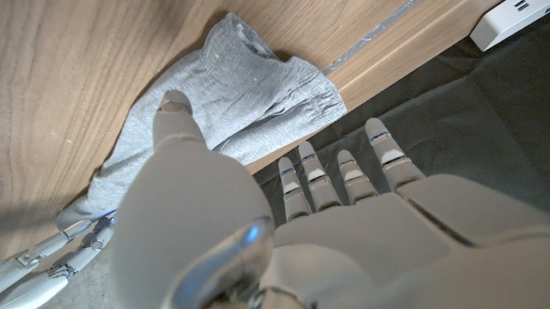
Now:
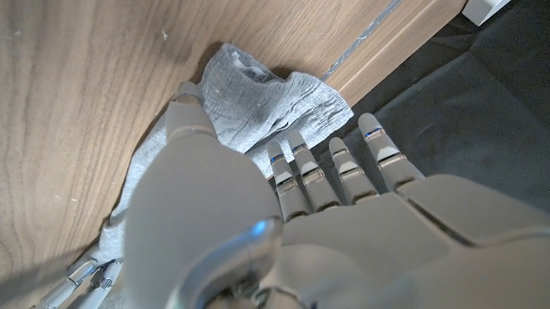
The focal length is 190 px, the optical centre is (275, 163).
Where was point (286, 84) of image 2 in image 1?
[284, 65]
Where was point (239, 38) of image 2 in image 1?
[245, 11]
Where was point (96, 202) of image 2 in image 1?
[90, 149]
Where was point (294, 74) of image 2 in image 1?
[294, 58]
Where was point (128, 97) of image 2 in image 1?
[133, 47]
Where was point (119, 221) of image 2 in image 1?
[110, 173]
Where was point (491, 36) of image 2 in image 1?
[493, 63]
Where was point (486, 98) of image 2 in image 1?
[479, 122]
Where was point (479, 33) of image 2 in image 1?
[483, 58]
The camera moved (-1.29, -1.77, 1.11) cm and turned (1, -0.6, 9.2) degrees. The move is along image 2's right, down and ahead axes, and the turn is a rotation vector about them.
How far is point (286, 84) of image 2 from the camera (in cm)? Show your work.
In image 1: (284, 65)
Lens distortion: small, but non-square pixels can throw off triangulation
Depth by eye ≈ 19.4 cm
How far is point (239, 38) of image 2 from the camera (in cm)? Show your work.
In image 1: (245, 11)
Lens distortion: small, but non-square pixels can throw off triangulation
Depth by eye ≈ 15.5 cm
